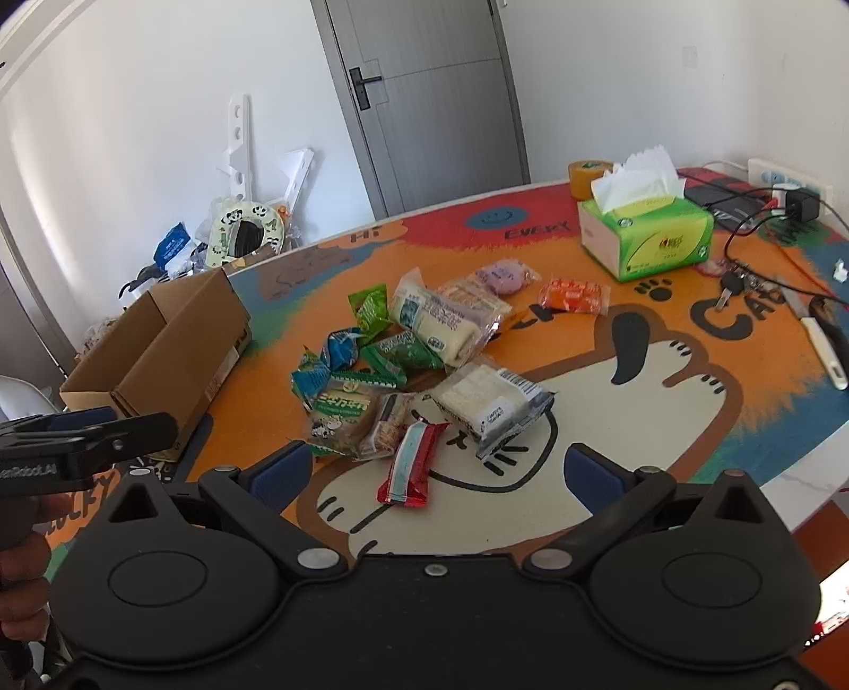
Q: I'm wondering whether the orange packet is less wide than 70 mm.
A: Yes
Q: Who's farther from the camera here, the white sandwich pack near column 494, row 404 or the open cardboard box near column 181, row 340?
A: open cardboard box
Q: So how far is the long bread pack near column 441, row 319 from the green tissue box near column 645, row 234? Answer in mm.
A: 218
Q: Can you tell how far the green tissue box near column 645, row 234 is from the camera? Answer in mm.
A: 337
